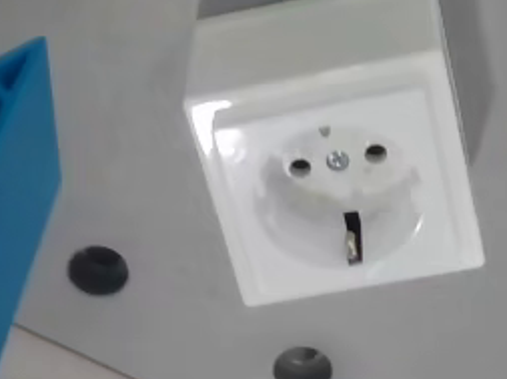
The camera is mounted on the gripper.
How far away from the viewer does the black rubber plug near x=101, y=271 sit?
359 mm, roughly.
